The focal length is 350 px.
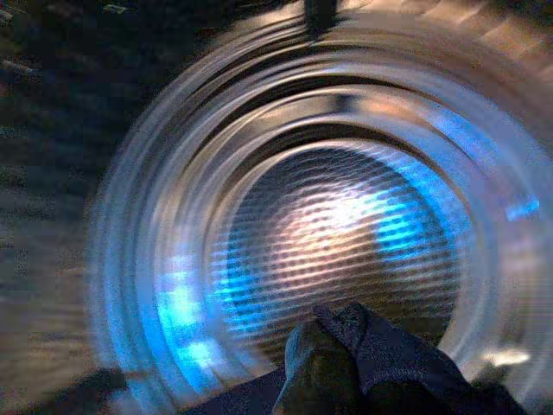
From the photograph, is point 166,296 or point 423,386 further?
point 166,296

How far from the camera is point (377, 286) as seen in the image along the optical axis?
42.9cm

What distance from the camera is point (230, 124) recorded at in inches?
18.97

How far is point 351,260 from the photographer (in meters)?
0.45

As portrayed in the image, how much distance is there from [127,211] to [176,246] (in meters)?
0.08

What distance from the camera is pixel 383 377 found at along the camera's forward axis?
6.8 centimetres

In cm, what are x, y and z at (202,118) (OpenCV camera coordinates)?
(-10.2, -11.8, 47.7)

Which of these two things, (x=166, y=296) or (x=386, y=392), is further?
(x=166, y=296)

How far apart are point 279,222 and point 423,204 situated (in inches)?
7.48

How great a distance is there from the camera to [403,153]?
1.489ft

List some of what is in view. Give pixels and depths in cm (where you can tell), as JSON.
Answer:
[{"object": "dark garment", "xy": [371, 354], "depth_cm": 7.1}, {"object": "drum", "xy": [336, 216]}]

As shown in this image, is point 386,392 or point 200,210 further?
point 200,210

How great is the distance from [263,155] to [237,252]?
5.63 inches

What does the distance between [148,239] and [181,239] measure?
4.4 centimetres

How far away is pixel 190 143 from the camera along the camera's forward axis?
0.48 meters

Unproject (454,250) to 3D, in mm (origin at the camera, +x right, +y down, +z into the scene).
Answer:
(209, 54, 411)

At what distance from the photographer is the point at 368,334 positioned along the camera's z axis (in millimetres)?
75

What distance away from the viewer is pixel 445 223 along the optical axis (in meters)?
0.42
